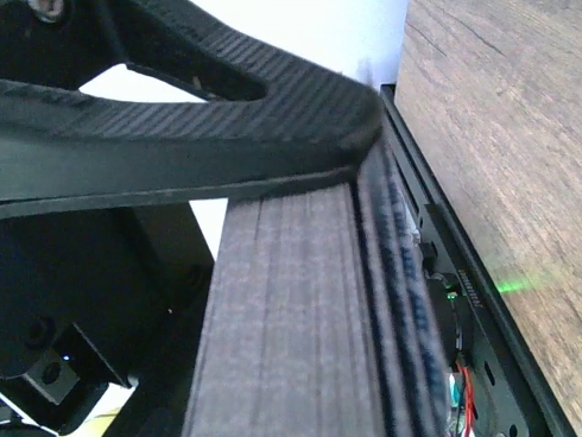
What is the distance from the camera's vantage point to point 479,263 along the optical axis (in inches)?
12.00

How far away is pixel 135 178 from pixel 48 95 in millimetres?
18

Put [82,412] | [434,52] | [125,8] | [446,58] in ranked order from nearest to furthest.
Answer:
[125,8] < [82,412] < [446,58] < [434,52]

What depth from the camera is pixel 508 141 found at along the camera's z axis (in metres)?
0.26

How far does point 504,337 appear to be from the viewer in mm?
270

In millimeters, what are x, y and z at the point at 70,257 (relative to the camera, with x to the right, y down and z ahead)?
(-52, 9, 111)

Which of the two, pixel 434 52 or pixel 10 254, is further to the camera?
pixel 434 52

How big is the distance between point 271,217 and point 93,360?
0.09m

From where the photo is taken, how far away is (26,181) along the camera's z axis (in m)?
0.06

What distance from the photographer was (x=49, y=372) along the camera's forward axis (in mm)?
122

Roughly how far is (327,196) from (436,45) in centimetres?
34.1

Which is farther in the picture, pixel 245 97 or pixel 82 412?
pixel 82 412

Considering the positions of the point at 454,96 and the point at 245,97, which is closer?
the point at 245,97

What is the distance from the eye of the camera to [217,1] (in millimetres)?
470

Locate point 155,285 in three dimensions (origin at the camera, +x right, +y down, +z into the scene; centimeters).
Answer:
(-4.0, 2.0, 13.8)

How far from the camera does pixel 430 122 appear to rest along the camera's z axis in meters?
0.38

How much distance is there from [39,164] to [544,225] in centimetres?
23.1

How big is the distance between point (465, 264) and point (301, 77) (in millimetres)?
279

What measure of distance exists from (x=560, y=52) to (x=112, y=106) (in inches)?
8.44

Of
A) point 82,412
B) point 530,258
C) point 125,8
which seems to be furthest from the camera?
point 530,258

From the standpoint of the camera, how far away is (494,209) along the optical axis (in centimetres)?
27.9

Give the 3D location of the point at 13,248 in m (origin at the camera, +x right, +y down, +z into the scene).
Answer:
(-0.059, 0.006, 0.099)

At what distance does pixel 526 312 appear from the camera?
24.8 cm
